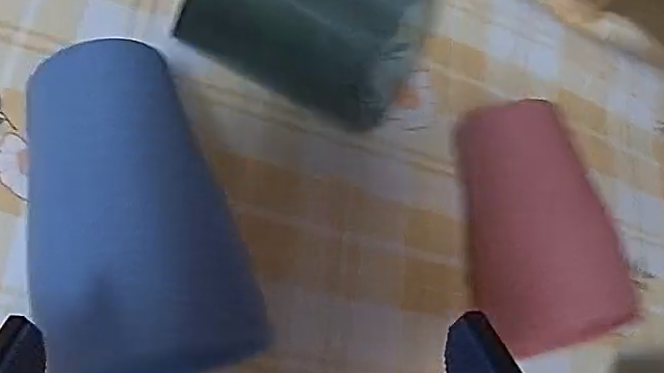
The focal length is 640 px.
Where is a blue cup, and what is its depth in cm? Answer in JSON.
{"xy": [139, 268], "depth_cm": 16.8}
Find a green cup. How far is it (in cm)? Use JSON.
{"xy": [284, 5], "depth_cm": 23.2}
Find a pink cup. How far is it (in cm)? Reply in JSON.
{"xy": [549, 277], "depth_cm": 22.6}
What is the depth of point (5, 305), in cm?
21.1
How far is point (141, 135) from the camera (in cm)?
19.0
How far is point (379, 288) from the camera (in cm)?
26.3
